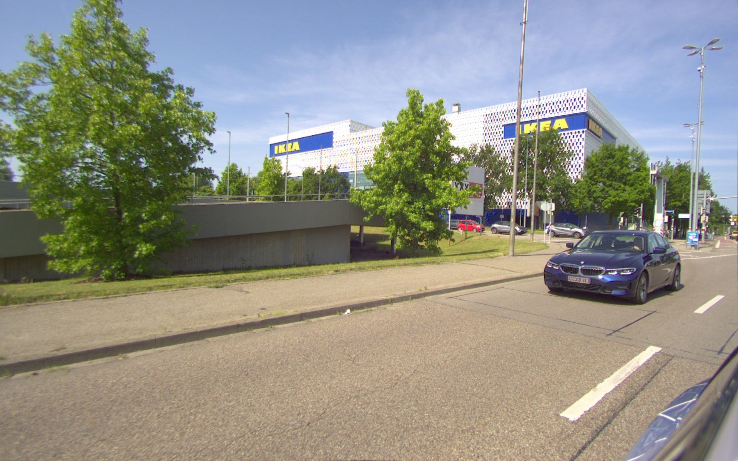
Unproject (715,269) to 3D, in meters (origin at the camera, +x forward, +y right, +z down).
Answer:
(13.98, 12.87, 1.54)

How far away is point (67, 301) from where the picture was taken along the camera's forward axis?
592cm

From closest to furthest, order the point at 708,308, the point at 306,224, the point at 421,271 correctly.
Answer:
the point at 708,308
the point at 421,271
the point at 306,224

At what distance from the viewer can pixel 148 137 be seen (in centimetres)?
984

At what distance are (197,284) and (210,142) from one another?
4.90 m

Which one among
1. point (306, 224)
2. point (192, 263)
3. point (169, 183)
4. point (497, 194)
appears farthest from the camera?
point (497, 194)

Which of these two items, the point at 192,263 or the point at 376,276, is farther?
the point at 192,263

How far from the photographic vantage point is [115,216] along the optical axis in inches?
425

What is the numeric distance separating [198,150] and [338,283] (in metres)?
6.70

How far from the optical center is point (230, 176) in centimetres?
7293

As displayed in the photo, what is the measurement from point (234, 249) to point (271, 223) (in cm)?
192

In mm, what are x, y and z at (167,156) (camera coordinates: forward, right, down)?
(10562, -5453, -1844)

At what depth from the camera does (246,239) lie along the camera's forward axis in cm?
1693

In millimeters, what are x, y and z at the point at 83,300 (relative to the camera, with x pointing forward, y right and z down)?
(5960, -4381, 1122)

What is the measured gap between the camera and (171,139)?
1030cm

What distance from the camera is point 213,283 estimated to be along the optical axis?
763 cm

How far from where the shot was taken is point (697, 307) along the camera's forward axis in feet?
23.3

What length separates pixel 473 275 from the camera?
33.3 ft

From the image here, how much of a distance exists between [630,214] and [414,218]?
61.0 m

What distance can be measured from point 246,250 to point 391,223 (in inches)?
274

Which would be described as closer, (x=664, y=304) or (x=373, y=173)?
(x=664, y=304)

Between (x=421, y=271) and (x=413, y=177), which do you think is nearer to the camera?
(x=421, y=271)

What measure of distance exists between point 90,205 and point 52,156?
140 cm
